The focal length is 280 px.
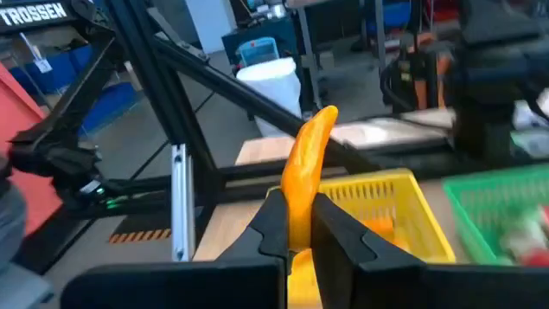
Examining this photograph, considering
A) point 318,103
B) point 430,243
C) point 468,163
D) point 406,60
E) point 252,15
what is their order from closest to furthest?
1. point 430,243
2. point 468,163
3. point 406,60
4. point 252,15
5. point 318,103

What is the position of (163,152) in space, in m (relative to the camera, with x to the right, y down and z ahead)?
(-1.084, -0.017, 2.757)

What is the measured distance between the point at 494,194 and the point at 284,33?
6.956ft

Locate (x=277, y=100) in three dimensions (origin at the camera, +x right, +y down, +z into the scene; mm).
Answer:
(18, -376, 1979)

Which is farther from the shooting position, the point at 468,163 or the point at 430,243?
the point at 468,163

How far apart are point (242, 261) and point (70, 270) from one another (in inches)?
82.93

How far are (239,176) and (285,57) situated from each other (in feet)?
6.482

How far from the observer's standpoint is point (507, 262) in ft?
0.718

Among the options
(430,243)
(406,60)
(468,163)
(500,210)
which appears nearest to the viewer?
(430,243)

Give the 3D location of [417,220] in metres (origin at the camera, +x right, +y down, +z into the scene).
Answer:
(0.126, 0.058, 0.246)

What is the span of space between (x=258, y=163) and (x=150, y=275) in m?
0.404

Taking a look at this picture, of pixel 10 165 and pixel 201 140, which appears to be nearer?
pixel 201 140

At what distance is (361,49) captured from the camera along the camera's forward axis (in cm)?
265.8

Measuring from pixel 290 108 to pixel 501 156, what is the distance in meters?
1.812

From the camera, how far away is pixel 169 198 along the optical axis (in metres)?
0.433

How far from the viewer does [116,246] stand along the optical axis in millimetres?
1716

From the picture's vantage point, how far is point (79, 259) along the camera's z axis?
1.701m

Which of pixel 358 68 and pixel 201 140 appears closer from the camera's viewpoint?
pixel 201 140

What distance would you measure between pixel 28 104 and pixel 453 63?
2434 mm

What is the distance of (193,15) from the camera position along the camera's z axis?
4764mm

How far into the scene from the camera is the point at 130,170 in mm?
2550

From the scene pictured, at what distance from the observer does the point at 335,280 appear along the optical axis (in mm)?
71

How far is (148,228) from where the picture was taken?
1781mm
